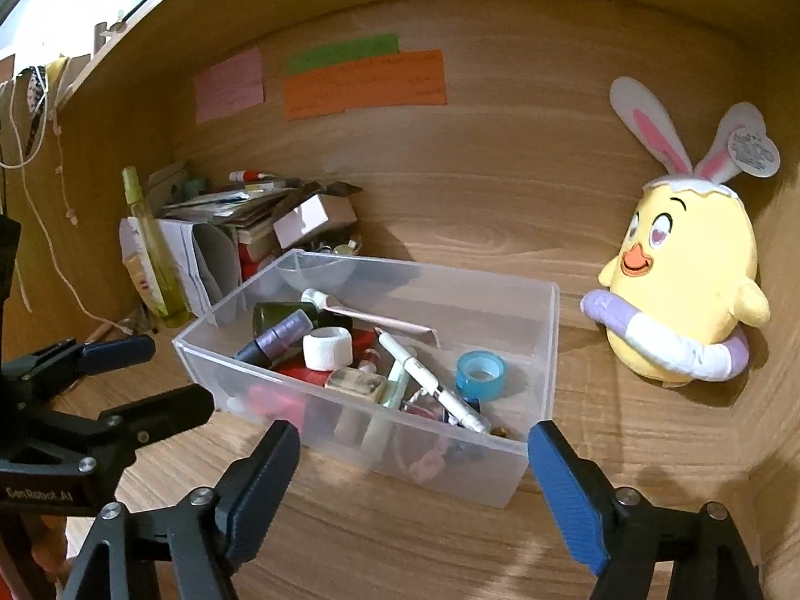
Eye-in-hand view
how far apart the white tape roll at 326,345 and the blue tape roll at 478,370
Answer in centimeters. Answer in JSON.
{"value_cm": 12.0}

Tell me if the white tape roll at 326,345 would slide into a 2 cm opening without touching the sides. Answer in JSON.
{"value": false}

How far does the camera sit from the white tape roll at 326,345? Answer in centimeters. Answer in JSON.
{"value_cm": 25.5}

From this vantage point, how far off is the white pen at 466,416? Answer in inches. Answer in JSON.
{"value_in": 8.7}

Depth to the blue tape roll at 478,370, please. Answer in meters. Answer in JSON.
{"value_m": 0.272}

